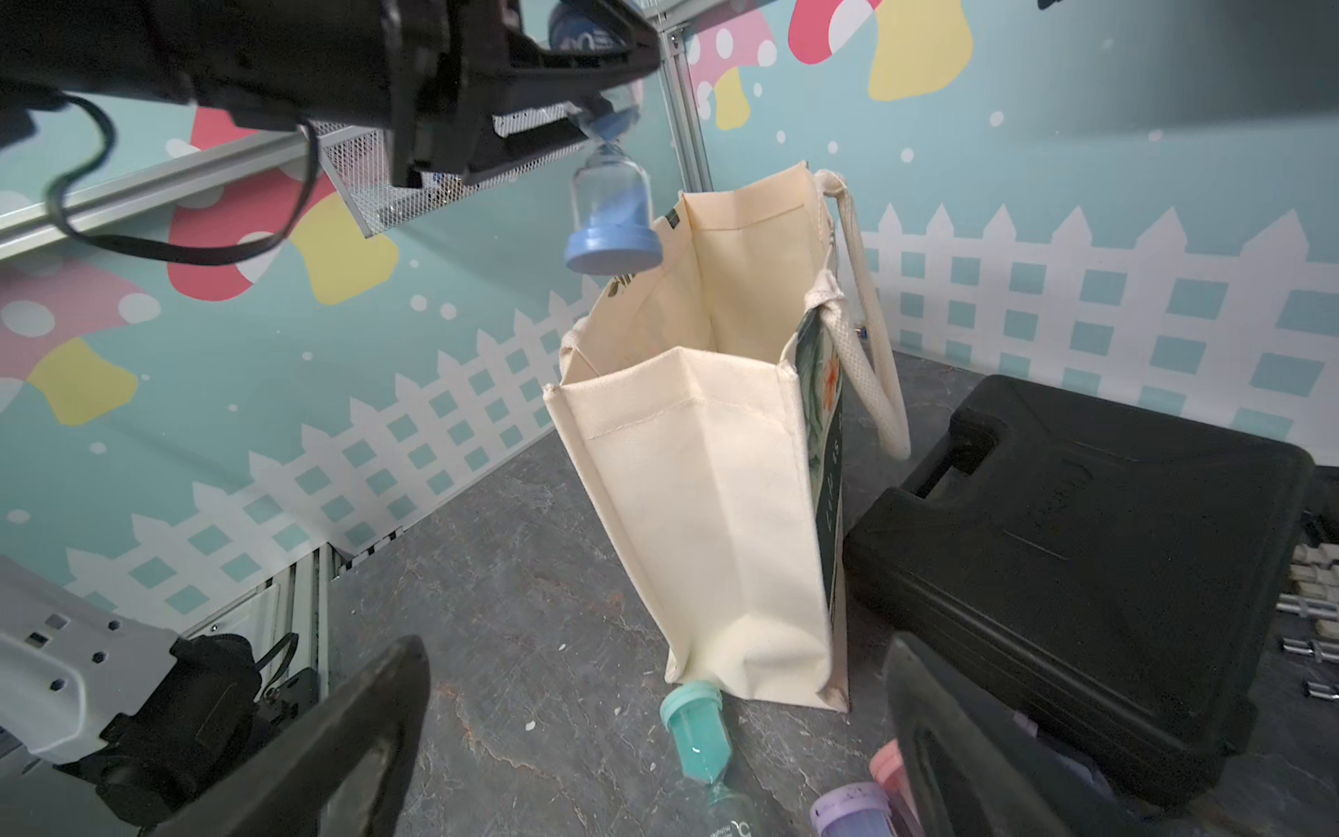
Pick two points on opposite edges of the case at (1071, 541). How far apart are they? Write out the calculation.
True size ≈ 20.3 cm
Opposite edges: (1028, 715), (1107, 401)
Apparent size = √((1107 - 1028)² + (715 - 401)²) = 324 px
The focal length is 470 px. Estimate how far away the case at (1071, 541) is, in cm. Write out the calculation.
Distance from the camera = focal length · true size / apparent size = 470 · 20.3 / 324 = 29.4 cm
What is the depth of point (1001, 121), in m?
0.443
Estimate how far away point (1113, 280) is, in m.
0.437
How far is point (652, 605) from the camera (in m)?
0.307
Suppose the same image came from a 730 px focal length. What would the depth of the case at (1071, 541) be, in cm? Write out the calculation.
Distance from the camera = focal length · true size / apparent size = 730 · 20.3 / 324 = 45.7 cm
